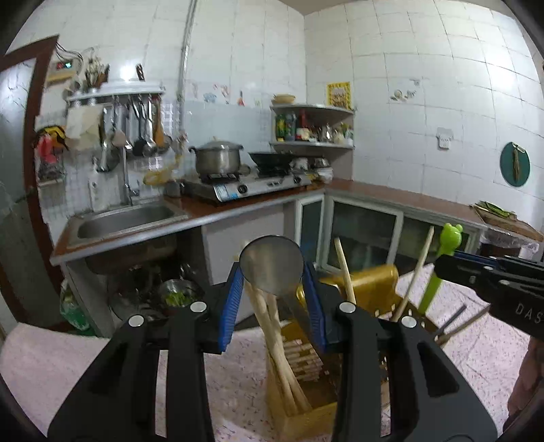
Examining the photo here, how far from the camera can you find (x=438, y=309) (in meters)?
0.28

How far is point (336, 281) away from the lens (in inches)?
6.27

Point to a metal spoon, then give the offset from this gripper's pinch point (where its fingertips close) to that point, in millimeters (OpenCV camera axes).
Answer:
(271,264), offset (0, -7, -10)

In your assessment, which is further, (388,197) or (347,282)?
(388,197)

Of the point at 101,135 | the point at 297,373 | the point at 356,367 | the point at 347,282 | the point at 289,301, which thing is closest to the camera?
the point at 356,367

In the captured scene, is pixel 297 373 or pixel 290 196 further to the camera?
pixel 290 196

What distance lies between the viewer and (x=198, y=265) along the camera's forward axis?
93.7 cm

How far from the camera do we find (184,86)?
1057 mm

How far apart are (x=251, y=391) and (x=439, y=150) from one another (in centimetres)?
182.6

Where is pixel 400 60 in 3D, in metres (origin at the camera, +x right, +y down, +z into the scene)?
(1.101, -1.337, 1.154)

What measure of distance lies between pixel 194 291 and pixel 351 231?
3.465 feet

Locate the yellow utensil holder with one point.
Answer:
(309, 421)

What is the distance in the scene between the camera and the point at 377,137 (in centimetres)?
154.5

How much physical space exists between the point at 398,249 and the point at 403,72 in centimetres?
145.3

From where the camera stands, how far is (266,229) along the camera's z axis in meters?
1.17

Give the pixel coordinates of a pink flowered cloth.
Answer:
(61, 367)

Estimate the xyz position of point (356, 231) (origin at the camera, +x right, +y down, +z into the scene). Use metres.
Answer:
(0.575, 0.098, 1.341)

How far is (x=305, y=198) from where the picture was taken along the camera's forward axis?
1255mm

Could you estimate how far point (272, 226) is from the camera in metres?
1.20

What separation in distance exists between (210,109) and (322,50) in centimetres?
141.0

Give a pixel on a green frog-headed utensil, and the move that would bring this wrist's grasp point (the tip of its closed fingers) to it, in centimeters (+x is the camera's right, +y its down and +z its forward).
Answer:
[451, 238], offset (13.2, -1.9, -1.9)
